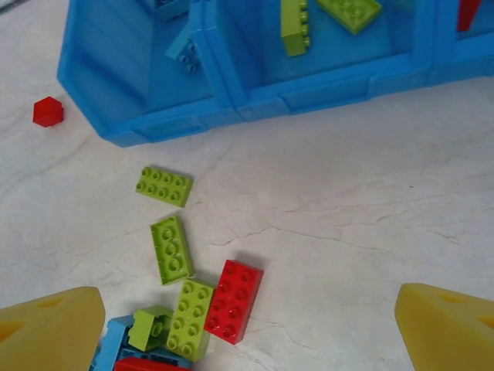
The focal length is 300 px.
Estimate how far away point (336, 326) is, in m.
0.244
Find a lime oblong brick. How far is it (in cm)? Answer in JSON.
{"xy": [148, 334], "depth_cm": 26.8}
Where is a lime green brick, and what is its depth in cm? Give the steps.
Pixel: (175, 267)
Endpoints: (164, 220), (178, 280)
Size in the image = sqrt((178 - 164)^2 + (280 - 220)^2) = 62 px
Real size ≈ 6.3 cm
Distance from the camera = focal length * real size / size in the image = 300 * 6.3 / 62 = 30.5 cm
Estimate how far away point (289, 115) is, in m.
0.305
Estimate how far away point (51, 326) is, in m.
0.071
